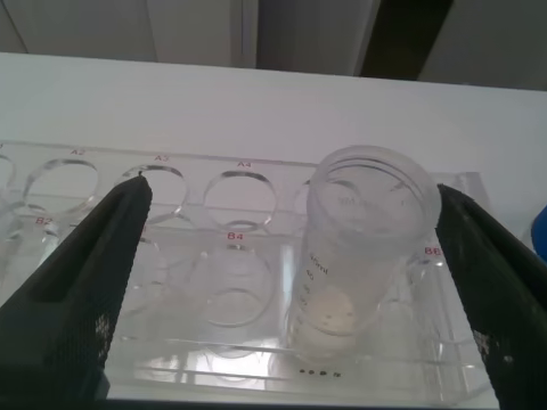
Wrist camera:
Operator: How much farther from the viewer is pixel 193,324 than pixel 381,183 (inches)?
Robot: 3.3 in more distance.
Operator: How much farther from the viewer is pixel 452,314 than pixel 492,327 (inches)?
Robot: 4.2 in more distance.
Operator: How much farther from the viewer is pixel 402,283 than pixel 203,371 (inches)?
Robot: 1.1 in more distance.
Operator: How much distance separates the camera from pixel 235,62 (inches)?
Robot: 31.4 in, roughly.
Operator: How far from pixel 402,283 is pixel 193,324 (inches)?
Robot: It comes to 4.3 in.
